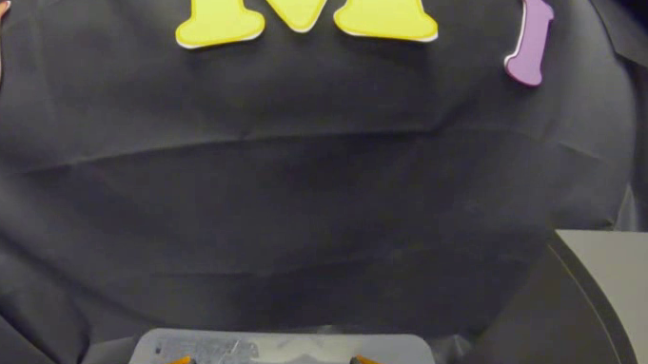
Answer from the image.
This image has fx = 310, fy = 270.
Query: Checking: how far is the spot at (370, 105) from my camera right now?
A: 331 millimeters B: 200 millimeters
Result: A: 331 millimeters
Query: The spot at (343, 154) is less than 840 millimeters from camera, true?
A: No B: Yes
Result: B: Yes
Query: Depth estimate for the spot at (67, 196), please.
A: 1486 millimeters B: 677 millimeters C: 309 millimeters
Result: C: 309 millimeters
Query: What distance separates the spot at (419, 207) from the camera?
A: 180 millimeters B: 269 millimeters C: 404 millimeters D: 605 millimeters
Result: C: 404 millimeters
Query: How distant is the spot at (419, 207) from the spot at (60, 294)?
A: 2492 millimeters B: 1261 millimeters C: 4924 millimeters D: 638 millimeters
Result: D: 638 millimeters
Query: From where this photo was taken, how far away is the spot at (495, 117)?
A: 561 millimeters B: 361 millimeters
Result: B: 361 millimeters
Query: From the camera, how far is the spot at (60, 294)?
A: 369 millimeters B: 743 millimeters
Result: A: 369 millimeters
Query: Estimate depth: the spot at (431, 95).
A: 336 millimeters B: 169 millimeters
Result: A: 336 millimeters
